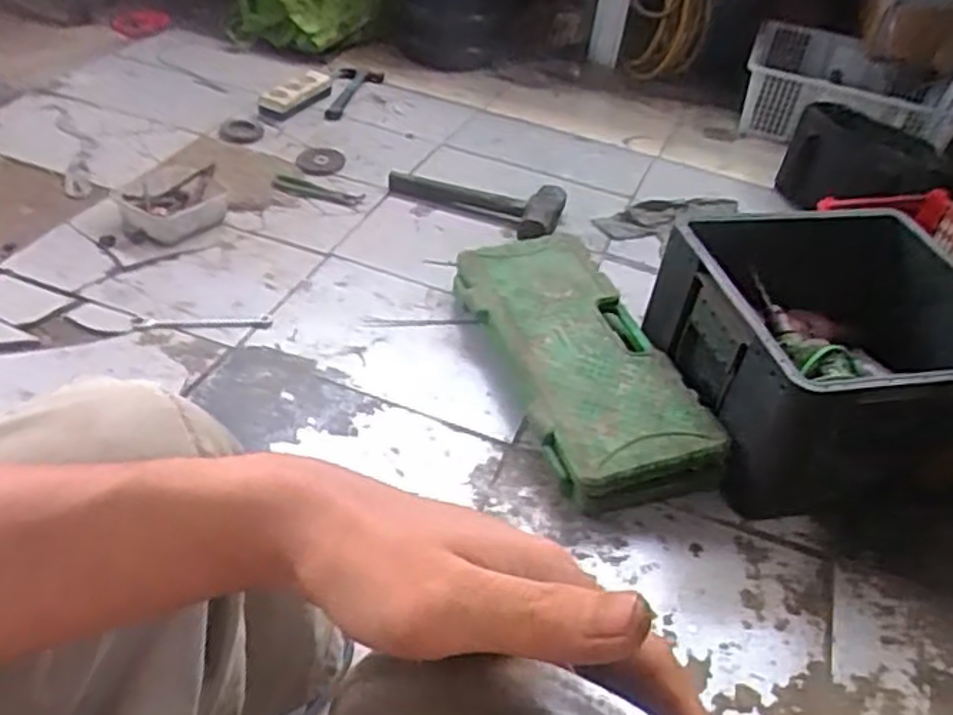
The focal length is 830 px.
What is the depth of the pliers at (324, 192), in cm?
148.4
